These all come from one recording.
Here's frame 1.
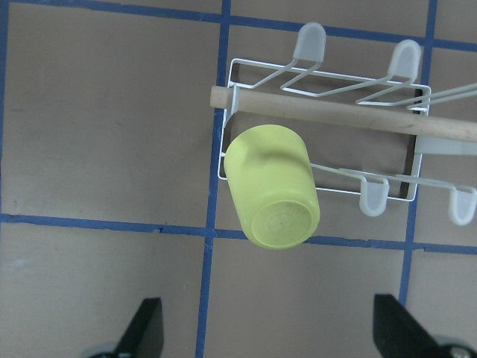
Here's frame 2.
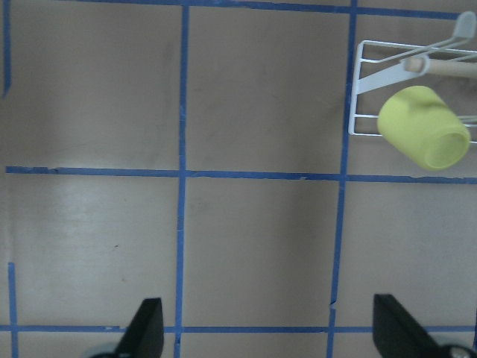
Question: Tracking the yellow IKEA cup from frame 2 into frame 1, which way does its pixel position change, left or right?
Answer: left

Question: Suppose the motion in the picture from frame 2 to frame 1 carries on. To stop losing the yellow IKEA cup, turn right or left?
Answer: left

